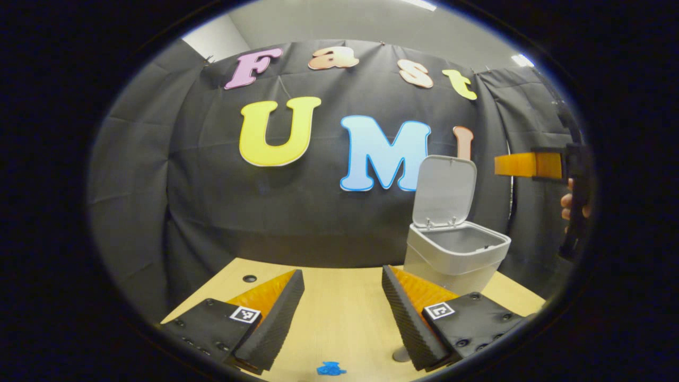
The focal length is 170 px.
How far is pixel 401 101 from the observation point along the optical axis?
557mm

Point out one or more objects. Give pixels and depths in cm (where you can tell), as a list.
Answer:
- bin [453, 254]: 23.3 cm
- small blue scrap [331, 367]
- table [339, 313]: 40.0 cm

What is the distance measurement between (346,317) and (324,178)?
1.762ft

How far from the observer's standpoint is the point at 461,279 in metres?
0.230

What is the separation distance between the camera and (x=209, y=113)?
0.582 m

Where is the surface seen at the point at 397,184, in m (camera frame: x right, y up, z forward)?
(0.210, 0.045, 0.595)

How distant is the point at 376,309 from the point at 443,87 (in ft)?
3.499

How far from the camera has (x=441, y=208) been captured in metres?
0.417

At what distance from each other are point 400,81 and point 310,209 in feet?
2.380

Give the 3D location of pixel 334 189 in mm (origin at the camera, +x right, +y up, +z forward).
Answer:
(-21, 25, 612)

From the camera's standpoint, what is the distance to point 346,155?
0.596 metres

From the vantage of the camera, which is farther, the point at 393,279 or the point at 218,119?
the point at 218,119

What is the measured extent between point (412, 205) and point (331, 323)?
21.10 inches

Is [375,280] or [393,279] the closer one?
[393,279]

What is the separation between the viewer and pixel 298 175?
0.612 m

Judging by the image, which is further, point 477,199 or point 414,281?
point 477,199

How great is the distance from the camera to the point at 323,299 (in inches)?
18.45

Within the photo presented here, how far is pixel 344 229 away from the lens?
0.629 metres
